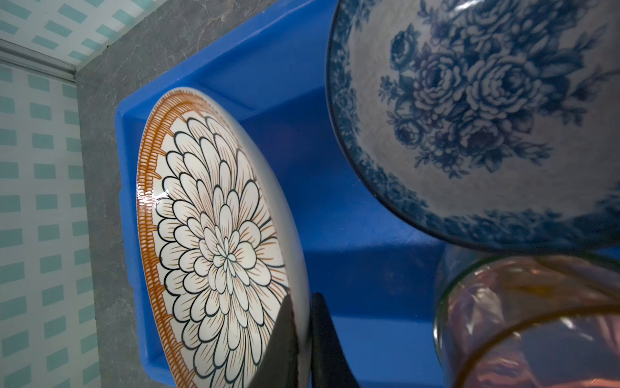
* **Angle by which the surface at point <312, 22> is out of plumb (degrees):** 1
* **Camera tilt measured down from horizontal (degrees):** 66
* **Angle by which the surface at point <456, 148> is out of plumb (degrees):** 74
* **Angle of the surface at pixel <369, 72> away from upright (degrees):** 20
